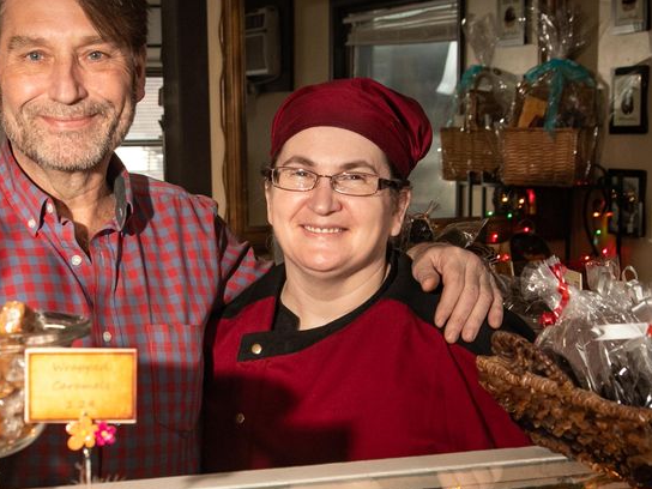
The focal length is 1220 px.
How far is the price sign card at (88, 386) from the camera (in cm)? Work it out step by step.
Endpoints: (25, 384), (138, 384)
True size ≈ 10.5 cm
Size in the image = 138 - 25 = 113 px
Depth = focal length · true size / size in the image = 1220 · 10.5 / 113 = 113.4 cm
